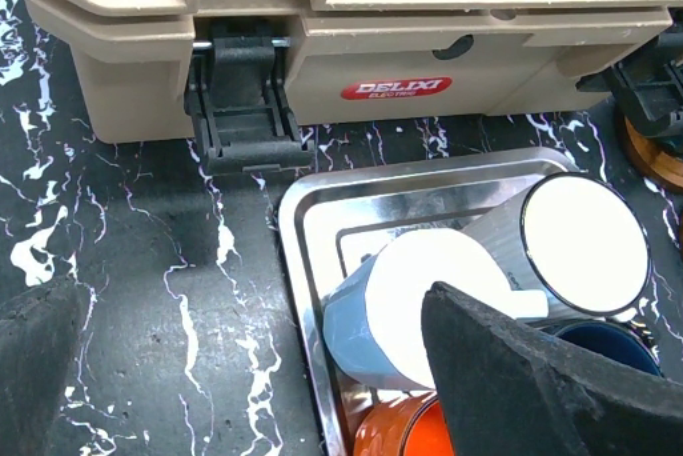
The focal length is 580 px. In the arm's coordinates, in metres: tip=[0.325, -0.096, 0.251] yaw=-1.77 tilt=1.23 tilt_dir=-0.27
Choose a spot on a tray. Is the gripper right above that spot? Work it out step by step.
Tray: at (353, 208)
Going straight down, the gripper lands at: (181, 371)
Gap right in the picture: about 0.119 m
Gap up in the picture: about 0.118 m
Picture right, in the arm's axes = (cos(yaw), sin(yaw)) = (cos(-1.77), sin(-1.77)) = (-0.198, -0.980)
Picture up, in the arm's axes = (-sin(yaw), cos(yaw)) = (0.980, -0.198)
Move = gap right * picture right + gap up * picture up = 0.119 * (-0.198, -0.980) + 0.118 * (0.980, -0.198) = (0.092, -0.140) m
Goal = tip + move = (0.325, -0.096) + (0.092, -0.140) = (0.417, -0.236) m
Length of the move = sqrt(0.092^2 + (-0.140)^2) = 0.168 m
Lined up (within 0.02 m)? 0.168 >= 0.02, so no
